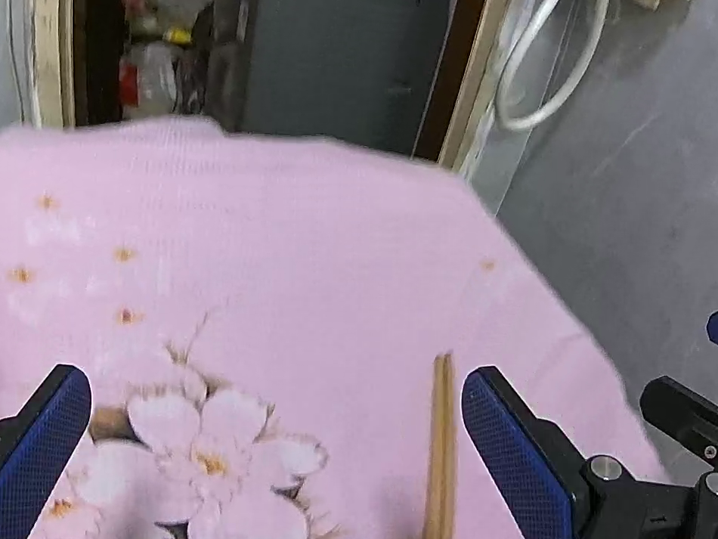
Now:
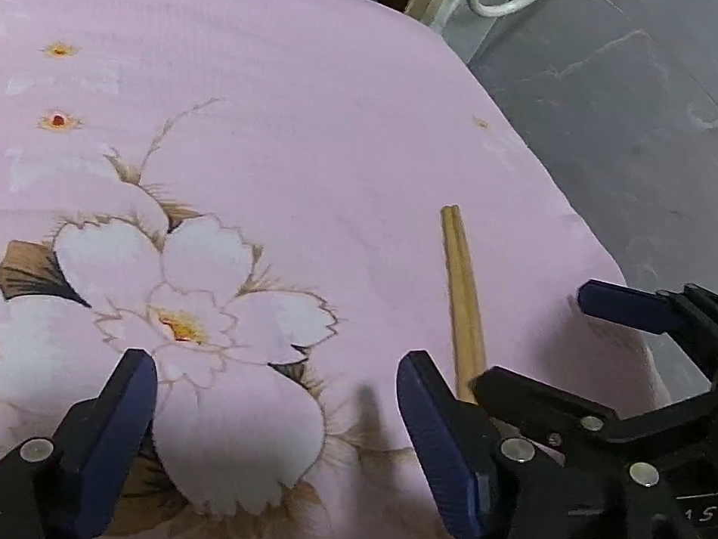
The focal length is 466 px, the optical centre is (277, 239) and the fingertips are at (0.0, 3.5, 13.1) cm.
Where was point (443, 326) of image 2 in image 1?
[421, 459]
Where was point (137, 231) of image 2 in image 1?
[184, 398]
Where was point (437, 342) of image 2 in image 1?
[415, 471]
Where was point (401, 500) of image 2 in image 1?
out of view
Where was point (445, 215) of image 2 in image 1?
[438, 363]
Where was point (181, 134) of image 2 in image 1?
[216, 322]
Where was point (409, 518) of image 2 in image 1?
out of view
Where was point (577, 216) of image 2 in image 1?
[583, 333]
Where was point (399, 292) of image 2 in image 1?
[385, 433]
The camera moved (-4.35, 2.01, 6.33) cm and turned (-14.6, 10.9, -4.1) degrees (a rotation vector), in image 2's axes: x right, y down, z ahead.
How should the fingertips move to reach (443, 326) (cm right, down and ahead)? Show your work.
Match in image 1: (421, 459)
Lens distortion: large, but it mostly cancels out here
Corrected for the turn = (421, 459) rotated by (14.6, -10.9, 4.1) degrees = (310, 327)
Parallax in x = 310 - 443 = -133 px
Pixels from centre = 310 - 277 = 33 px
Depth = (focal length * move right - pixels from centre * move ahead) / parallax = (466 * (-4.35) - 33 * 6.33) / (-133) = (-2027.1 - 208.89) / (-133) = -2235.99 / (-133) = 16.8 cm
Right of the camera ~ 6.3 cm
Down from the camera ~ 3.3 cm
Offset = (right, down, depth) - fingertips = (6.3, 3.3, 16.8) - (0.0, 3.5, 13.1) = (6.3, -0.2, 3.7) cm
Between the fingers? no
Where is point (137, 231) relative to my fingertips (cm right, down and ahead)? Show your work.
Match in image 1: (184, 398)
Lens distortion: too large to triangulate
Depth ~ 15.2 cm
Right of the camera = (x - centre x) * depth / focal length = (137 - 277) * 15.2 / 466 = -4.6 cm
Down from the camera = (y - centre y) * depth / focal length = (231 - 239) * 15.2 / 466 = -0.3 cm
Offset = (right, down, depth) - fingertips = (-4.6, -0.3, 15.2) - (0.0, 3.5, 13.1) = (-4.6, -3.8, 2.1) cm
Between the fingers? no
